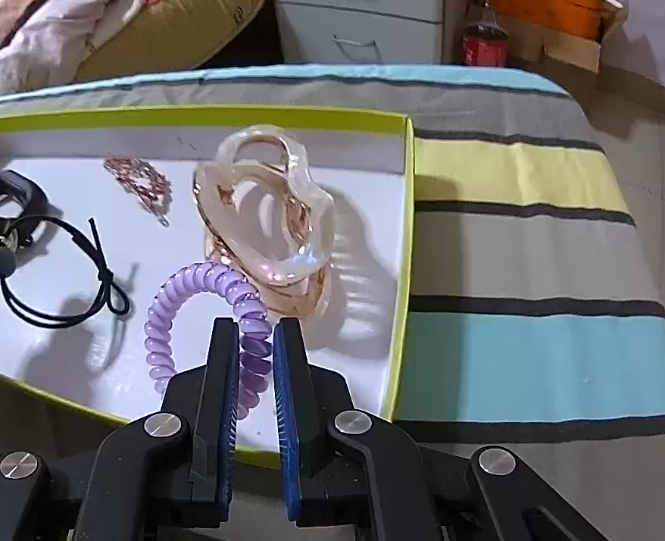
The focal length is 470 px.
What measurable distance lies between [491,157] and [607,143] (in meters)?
0.99

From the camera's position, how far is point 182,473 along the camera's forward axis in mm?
72

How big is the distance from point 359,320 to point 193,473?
113mm

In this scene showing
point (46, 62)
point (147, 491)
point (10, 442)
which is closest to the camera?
point (147, 491)

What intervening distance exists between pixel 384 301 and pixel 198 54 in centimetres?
81.3

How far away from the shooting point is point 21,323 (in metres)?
0.18

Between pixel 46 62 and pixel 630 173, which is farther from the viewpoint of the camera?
pixel 630 173

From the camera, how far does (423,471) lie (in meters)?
0.07

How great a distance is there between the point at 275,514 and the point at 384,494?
87 mm

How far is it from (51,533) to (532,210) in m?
0.22

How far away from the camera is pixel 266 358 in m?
0.13

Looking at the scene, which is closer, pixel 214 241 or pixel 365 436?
pixel 365 436

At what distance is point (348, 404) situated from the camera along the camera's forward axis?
9.1 centimetres

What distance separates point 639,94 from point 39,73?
1423mm

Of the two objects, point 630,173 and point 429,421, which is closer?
point 429,421

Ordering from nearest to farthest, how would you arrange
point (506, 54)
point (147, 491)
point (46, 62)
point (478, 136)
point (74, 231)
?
point (147, 491) < point (74, 231) < point (478, 136) < point (46, 62) < point (506, 54)

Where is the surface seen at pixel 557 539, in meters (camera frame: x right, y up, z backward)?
(0.038, -0.043, -0.059)

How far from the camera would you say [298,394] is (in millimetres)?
91

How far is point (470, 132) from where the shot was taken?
241 millimetres

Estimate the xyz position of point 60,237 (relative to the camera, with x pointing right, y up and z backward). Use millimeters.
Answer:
(-137, 14, -208)

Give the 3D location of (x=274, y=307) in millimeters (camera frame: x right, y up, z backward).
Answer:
(-21, -13, -167)

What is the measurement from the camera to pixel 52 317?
0.18 meters

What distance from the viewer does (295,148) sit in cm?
18.7
